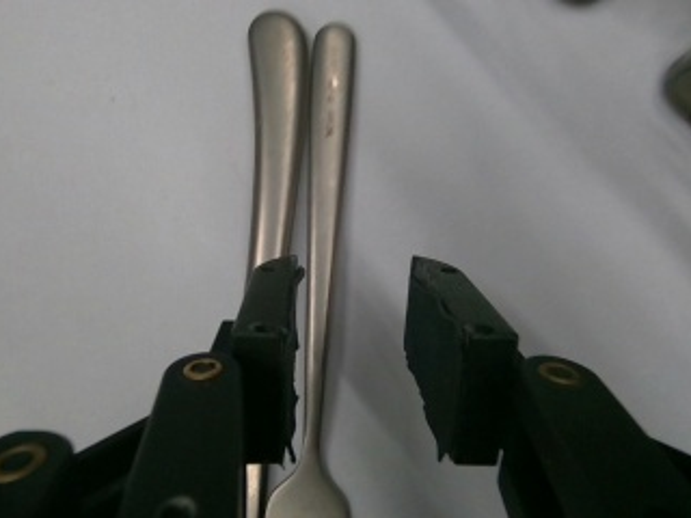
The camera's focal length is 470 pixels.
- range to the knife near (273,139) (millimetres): 137
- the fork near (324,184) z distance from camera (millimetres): 136
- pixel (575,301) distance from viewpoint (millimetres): 133
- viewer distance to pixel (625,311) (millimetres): 132
